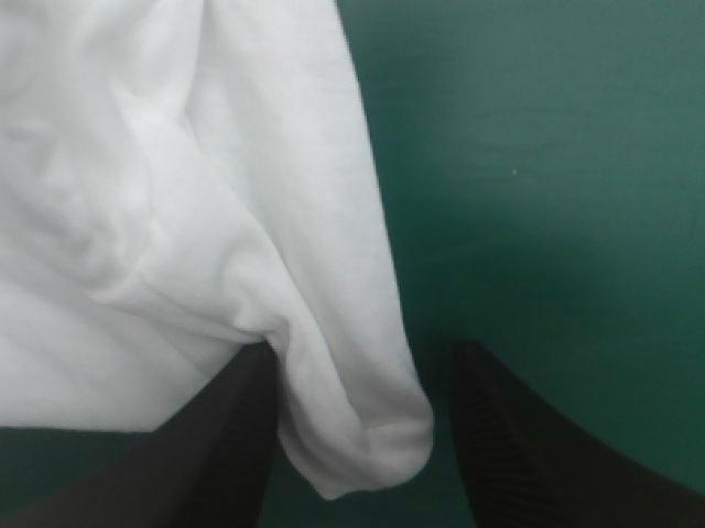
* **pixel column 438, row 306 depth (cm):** 12.4
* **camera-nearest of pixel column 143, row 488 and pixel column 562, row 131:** pixel column 143, row 488
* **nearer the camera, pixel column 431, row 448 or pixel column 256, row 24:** pixel column 256, row 24
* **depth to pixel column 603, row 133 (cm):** 11.2
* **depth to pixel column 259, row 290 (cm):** 11.1
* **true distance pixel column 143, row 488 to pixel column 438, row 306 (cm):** 7.4
